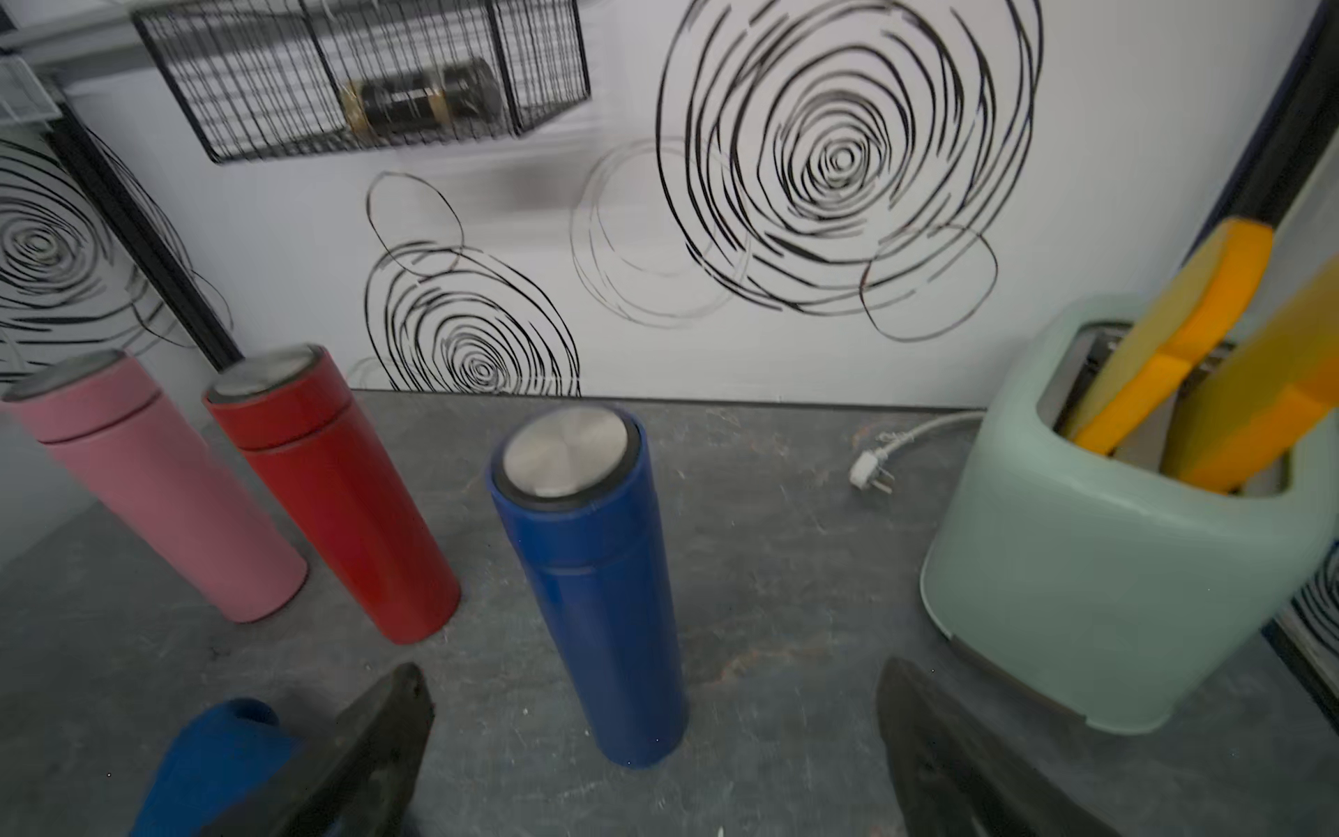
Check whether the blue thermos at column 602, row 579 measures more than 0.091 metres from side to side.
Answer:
nope
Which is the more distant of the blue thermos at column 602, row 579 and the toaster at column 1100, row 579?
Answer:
the toaster
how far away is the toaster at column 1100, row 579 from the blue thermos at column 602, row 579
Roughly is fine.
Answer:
approx. 0.24 metres
